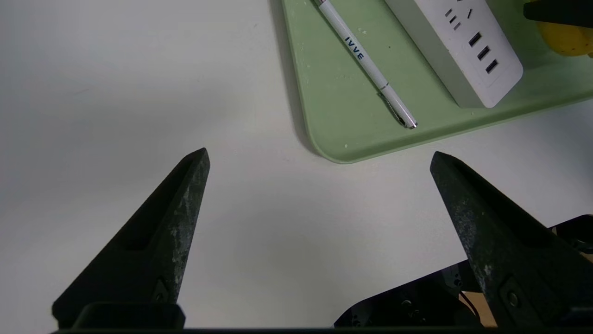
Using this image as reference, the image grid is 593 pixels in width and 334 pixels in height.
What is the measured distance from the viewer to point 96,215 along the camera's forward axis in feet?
0.707

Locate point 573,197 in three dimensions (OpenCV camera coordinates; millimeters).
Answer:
(331, 34, 352)

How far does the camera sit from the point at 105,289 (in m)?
0.065

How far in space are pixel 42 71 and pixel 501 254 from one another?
0.263m

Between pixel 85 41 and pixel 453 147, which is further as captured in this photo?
pixel 453 147

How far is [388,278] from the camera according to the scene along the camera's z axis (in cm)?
29.8

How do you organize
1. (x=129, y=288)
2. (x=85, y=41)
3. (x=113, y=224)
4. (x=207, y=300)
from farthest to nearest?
(x=207, y=300) → (x=113, y=224) → (x=85, y=41) → (x=129, y=288)

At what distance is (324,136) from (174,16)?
5.60 inches

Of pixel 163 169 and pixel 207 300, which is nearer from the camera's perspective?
pixel 163 169

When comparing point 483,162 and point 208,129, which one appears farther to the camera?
point 483,162

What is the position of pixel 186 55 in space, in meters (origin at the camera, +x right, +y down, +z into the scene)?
(-0.079, -0.082, 0.215)

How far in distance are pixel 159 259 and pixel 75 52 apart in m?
0.192

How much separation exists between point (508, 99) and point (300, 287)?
0.908ft

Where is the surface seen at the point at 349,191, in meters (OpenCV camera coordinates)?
(0.048, 0.020, 0.269)

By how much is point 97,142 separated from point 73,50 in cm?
6.1

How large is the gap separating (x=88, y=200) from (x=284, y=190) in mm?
145

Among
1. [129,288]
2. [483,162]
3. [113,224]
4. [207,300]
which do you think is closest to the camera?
[129,288]

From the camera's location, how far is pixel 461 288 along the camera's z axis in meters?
0.491

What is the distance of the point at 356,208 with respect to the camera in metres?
0.274

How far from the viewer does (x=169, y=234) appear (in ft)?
0.271

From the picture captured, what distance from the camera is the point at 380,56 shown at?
253mm

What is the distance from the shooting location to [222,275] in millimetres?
249

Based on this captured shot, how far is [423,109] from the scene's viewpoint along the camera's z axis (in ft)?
0.896
